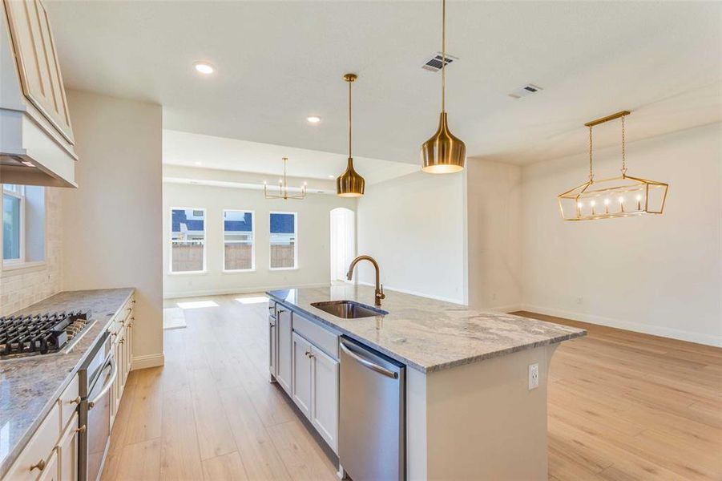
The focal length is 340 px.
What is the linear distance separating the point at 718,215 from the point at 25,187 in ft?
24.2

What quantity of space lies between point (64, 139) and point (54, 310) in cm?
138

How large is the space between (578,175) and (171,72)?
6.04 metres

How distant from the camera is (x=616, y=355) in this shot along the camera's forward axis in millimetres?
4051

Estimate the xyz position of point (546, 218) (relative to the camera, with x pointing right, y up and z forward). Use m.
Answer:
(3.41, 0.40, 6.27)

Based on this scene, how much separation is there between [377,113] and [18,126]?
331cm

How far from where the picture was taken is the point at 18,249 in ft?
8.61

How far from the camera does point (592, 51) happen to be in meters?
2.69

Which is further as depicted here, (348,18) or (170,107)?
(170,107)

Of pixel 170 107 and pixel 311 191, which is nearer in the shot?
pixel 170 107

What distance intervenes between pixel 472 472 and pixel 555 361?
2953mm

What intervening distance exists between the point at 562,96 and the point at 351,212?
7.26m

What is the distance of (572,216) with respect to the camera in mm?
5969

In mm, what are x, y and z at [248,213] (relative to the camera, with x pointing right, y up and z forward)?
(-3001, 718, 9156)

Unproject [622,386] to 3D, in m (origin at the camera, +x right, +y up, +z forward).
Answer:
(2.46, -1.37, 3.23)

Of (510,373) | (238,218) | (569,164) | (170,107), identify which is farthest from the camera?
(238,218)

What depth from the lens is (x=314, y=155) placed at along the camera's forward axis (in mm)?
6633

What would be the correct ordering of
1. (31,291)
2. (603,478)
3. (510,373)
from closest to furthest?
(510,373)
(603,478)
(31,291)

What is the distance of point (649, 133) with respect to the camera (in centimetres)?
473

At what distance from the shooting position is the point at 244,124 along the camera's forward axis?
428 cm

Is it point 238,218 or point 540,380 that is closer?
point 540,380

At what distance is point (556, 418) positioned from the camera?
2.65m

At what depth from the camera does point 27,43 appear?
1349 mm
